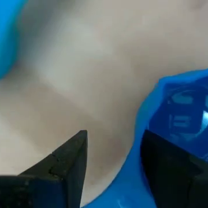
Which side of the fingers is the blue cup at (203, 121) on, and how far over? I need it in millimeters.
right 57

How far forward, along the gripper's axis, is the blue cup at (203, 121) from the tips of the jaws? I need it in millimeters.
10

